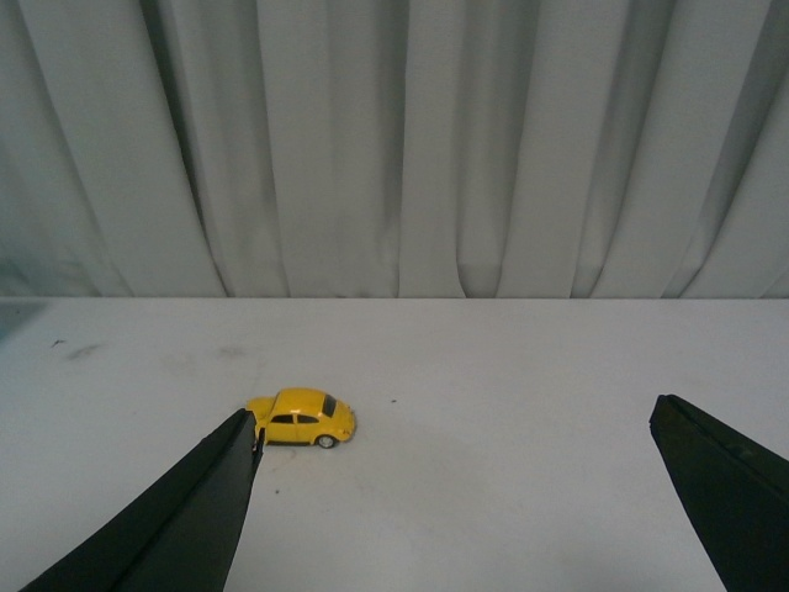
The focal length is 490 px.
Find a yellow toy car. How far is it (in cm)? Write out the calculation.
Position in the image: (302, 416)
Edge pixels: (298, 443), (303, 388)
Apparent size = √((303 − 298)² + (443 − 388)²) = 55 px
Actual size ≈ 4.4 cm
Distance = focal length × actual size ÷ apparent size = 490 × 4.4 ÷ 55 = 39.2 cm
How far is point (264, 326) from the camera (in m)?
0.598
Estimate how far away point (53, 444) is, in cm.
44.1
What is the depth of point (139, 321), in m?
0.615
